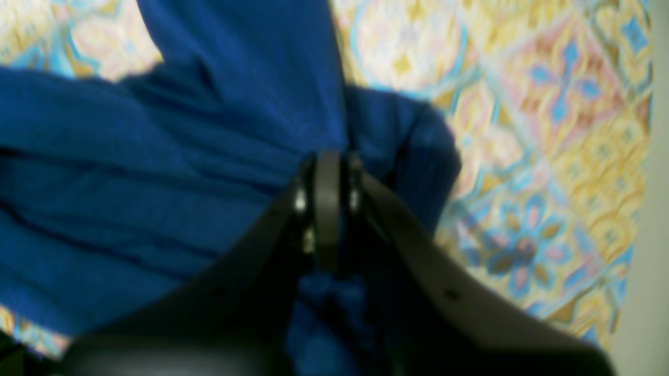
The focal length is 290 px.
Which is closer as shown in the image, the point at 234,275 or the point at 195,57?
the point at 234,275

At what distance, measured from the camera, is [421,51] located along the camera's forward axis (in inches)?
8.30

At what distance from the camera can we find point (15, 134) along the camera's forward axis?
164 mm

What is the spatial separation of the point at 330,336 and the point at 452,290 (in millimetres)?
140

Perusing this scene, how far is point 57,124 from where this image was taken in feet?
0.541

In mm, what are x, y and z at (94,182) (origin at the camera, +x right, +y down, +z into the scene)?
(-147, -4, 174)

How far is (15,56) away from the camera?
0.620 feet

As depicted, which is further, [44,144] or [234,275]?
[44,144]

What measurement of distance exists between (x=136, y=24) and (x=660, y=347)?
45.8cm

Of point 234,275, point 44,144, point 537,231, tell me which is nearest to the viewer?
point 234,275

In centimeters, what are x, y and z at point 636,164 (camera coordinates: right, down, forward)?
(23.4, -1.9, 21.9)

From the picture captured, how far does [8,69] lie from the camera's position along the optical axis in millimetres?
167

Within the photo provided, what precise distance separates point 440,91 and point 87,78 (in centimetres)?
23.9

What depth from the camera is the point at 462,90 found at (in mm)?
211

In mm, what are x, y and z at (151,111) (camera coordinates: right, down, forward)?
(-110, -47, 172)

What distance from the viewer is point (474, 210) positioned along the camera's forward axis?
0.208m

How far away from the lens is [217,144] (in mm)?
175

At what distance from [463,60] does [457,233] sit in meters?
0.129

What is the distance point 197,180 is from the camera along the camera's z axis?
0.582ft

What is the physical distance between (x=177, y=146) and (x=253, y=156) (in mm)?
46

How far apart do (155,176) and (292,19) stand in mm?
130

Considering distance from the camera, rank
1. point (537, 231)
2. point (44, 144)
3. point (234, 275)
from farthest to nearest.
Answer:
point (537, 231), point (44, 144), point (234, 275)

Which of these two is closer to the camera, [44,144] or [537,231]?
[44,144]
